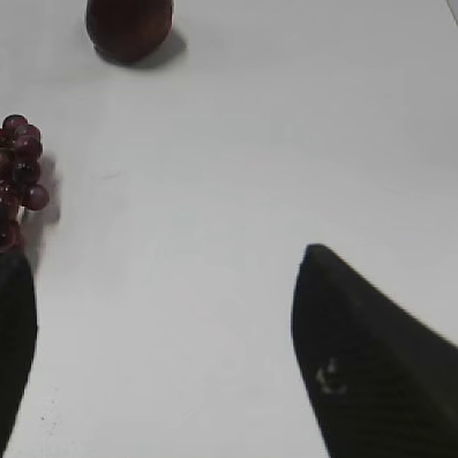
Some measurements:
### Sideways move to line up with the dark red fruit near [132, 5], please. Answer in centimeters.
Left by 2.0 centimeters

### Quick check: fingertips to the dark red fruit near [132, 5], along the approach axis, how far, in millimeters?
318 millimeters

